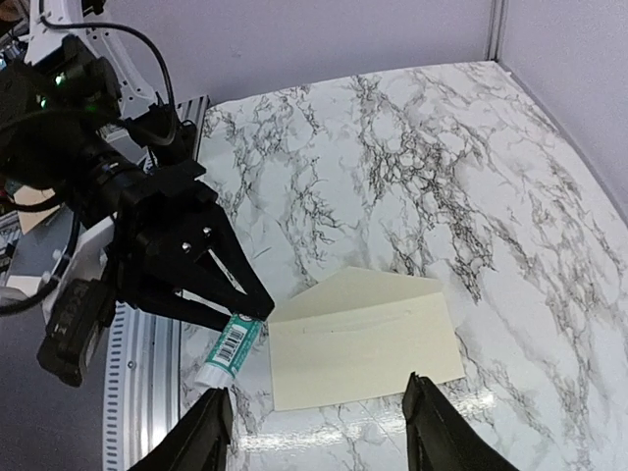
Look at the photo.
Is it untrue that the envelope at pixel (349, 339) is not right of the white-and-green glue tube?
Yes.

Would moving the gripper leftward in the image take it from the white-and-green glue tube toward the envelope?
No.

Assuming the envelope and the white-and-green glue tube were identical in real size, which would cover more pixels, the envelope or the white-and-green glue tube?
The white-and-green glue tube.

